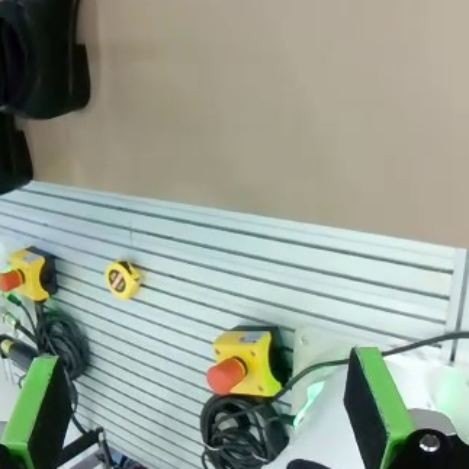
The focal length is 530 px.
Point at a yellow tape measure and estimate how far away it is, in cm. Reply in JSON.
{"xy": [122, 279], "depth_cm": 82.0}
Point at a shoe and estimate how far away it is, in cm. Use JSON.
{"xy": [42, 61], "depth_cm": 51.0}
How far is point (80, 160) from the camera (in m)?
0.625
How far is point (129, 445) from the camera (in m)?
0.997
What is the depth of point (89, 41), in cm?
56.2
